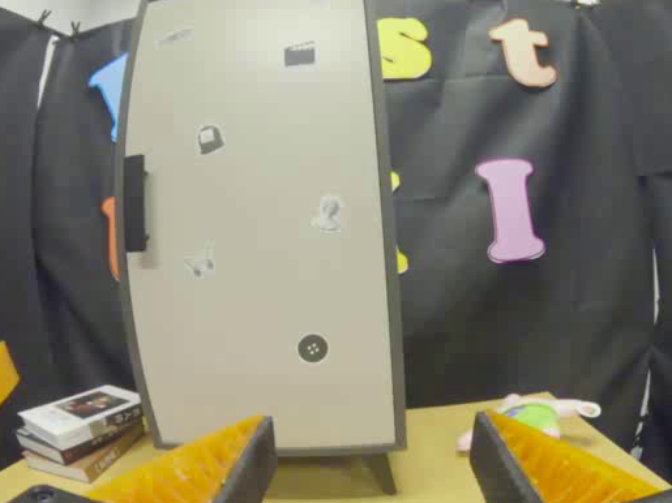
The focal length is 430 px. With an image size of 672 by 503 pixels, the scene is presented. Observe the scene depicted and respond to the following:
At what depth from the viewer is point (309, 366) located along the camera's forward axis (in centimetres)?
54.0

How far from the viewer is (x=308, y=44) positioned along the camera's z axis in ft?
1.754

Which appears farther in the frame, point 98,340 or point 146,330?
point 98,340

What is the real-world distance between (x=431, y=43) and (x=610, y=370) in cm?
123.4

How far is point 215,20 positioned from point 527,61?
0.924 meters

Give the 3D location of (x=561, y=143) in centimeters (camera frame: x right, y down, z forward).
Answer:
(62.3, -34.5, 100.4)

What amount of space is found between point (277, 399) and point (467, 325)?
0.669 metres

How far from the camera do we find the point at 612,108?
3.151 ft

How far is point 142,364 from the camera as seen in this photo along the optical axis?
55.1cm

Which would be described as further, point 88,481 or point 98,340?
point 98,340

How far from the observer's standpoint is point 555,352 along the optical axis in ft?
3.378

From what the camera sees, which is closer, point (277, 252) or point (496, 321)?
point (277, 252)

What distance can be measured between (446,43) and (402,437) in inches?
46.15

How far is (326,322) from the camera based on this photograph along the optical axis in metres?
0.537

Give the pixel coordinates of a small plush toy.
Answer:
(531, 416)

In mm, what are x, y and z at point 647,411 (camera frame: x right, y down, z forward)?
(986, 581, 964)

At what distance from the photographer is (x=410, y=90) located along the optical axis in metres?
1.080

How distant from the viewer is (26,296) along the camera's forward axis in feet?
3.205
